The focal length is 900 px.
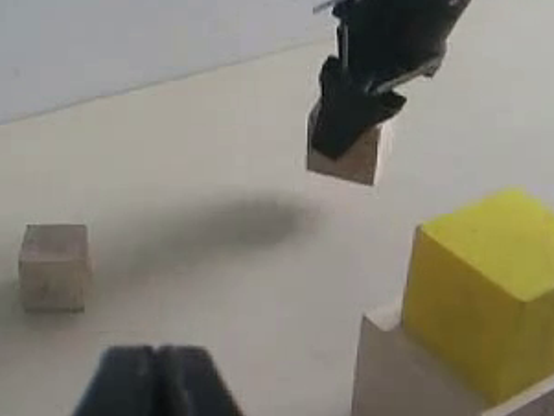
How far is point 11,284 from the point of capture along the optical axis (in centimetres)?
58.0

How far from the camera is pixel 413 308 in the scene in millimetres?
439

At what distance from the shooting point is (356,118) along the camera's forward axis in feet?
1.925

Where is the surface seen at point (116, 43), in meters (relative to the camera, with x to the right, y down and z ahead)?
(-0.137, -0.142, 0.765)

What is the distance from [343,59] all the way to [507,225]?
186mm

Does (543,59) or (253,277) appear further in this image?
(543,59)

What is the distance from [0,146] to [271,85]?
0.816 feet

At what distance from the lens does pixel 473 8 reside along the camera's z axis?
3.178 feet

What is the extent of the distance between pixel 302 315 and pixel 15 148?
29.1 cm

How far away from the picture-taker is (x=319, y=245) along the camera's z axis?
631 millimetres

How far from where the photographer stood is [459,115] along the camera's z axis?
785mm

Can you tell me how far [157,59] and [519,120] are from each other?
30.9 cm

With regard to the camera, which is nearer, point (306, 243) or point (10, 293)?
point (10, 293)

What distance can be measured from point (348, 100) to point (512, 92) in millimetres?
288

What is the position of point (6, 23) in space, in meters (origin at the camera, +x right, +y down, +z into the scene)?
(-0.215, -0.148, 0.698)

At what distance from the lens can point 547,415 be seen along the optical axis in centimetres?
43.6

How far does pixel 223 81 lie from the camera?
0.820m

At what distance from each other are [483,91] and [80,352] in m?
0.452

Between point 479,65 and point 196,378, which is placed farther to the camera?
point 479,65

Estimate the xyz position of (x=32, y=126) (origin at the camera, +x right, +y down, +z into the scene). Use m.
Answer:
(-0.206, -0.069, 0.744)

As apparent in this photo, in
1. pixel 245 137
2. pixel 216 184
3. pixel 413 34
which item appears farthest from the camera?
pixel 245 137

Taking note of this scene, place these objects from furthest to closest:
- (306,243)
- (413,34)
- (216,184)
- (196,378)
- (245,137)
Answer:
(245,137) → (216,184) → (306,243) → (413,34) → (196,378)

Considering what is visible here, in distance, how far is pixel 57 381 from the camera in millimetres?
513
